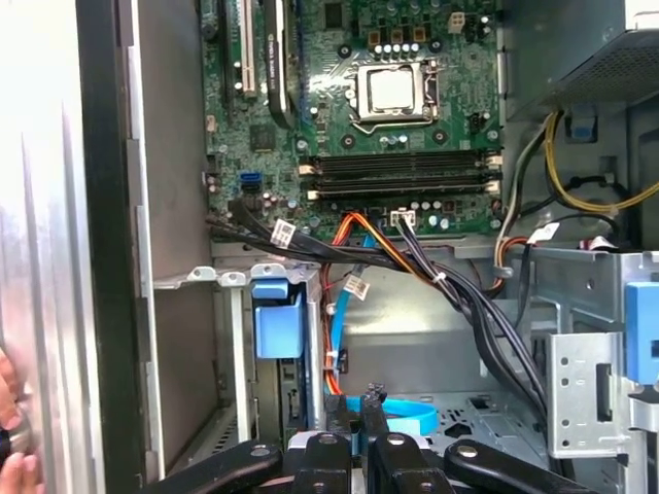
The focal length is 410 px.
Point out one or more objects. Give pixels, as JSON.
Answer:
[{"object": "light blue flat cable", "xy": [407, 414]}]

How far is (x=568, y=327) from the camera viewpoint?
0.788 ft

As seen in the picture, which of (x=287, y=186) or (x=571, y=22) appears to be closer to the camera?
(x=571, y=22)

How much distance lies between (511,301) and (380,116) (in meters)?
0.177

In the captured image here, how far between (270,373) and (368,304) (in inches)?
6.51

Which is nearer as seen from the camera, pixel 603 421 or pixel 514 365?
pixel 603 421

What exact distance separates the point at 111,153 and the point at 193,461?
18.7 centimetres

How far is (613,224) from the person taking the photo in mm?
283

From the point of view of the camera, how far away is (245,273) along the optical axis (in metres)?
0.207

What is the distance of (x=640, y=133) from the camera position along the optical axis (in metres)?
0.324

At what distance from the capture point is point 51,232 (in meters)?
0.372

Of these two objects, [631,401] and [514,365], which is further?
[514,365]

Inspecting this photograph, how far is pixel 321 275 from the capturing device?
29.1 cm

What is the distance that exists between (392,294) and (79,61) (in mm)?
275

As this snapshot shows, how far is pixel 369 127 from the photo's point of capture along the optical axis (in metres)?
0.338

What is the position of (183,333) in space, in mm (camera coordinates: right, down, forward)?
(-104, 59, 289)

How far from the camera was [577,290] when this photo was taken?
0.231 m

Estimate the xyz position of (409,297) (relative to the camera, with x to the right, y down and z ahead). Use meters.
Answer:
(0.070, 0.041, 0.360)
